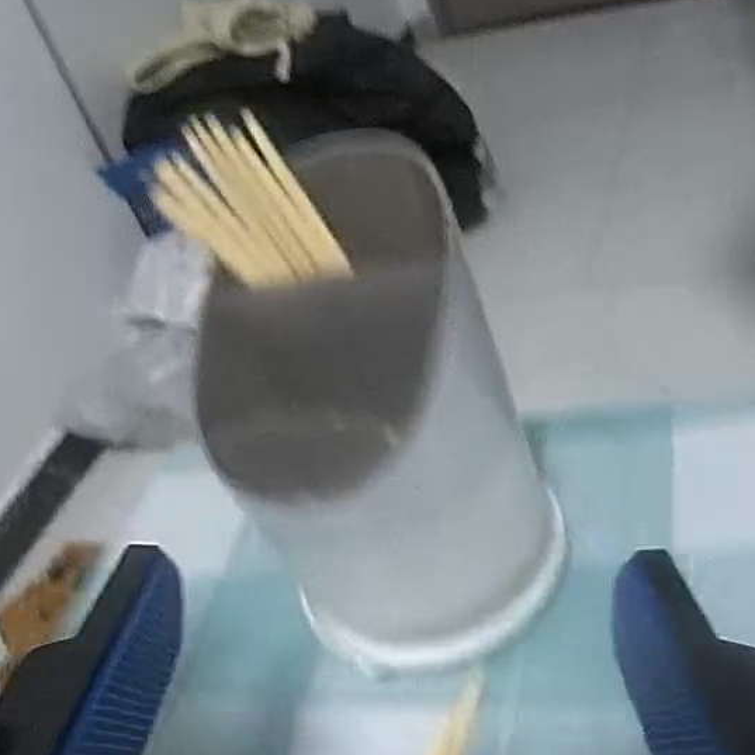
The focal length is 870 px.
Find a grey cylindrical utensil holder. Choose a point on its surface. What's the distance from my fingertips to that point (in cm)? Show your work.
Where the fingertips would meet: at (409, 577), depth ≈ 12.9 cm
Grey cylindrical utensil holder: at (374, 373), depth ≈ 31.1 cm
Ahead = object depth − fingertip depth = 31.1 − 12.9 = 18.2 cm
Right of the fingertips ≈ -1.1 cm
Down from the fingertips ≈ -2.4 cm
Straight-line distance = √(ahead² + right² + down²) = √(18.2² + (-1.1)² + (-2.4)²) = 18.4 cm
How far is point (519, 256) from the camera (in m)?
1.398
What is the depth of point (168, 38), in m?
1.584
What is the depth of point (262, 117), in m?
1.295
